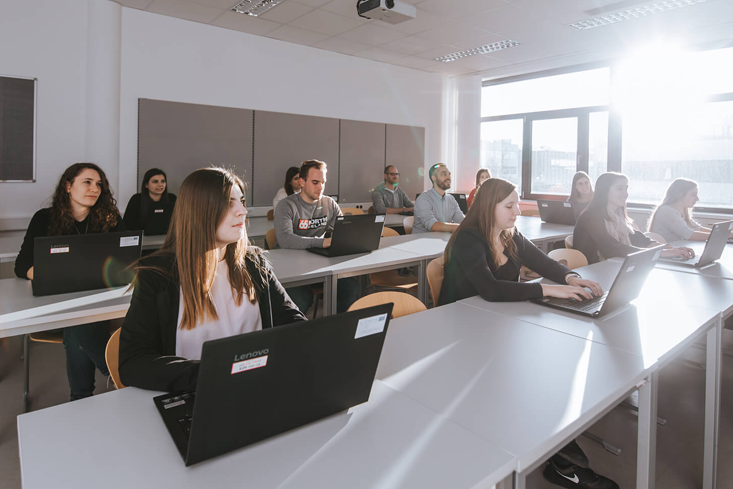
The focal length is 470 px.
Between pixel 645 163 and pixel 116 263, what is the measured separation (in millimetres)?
6238

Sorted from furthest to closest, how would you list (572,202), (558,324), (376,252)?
1. (572,202)
2. (376,252)
3. (558,324)

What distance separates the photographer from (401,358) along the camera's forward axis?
1.50 meters

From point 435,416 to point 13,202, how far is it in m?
4.54

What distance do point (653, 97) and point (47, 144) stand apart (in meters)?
6.84

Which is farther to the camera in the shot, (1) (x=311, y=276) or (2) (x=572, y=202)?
(2) (x=572, y=202)

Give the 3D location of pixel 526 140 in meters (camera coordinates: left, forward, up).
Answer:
(-2.48, 7.25, 1.61)

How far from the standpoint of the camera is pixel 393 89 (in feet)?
22.4

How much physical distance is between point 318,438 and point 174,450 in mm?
301

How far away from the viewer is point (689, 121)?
5.69 meters

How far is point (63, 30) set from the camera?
413 cm

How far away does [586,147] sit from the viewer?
656cm

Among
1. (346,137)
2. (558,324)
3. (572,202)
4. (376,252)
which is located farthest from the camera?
(346,137)

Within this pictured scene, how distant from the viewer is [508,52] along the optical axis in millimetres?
5997

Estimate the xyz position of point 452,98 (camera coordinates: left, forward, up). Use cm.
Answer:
(-143, 770, 244)

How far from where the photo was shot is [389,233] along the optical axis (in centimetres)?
418

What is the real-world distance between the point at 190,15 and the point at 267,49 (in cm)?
100

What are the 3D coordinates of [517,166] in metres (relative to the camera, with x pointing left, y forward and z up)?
(-2.38, 7.44, 1.24)

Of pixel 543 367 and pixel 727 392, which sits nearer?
pixel 543 367

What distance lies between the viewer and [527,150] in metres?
7.27

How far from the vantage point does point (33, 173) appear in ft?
13.7

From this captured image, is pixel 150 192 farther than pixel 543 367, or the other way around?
pixel 150 192

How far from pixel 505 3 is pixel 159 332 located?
171 inches
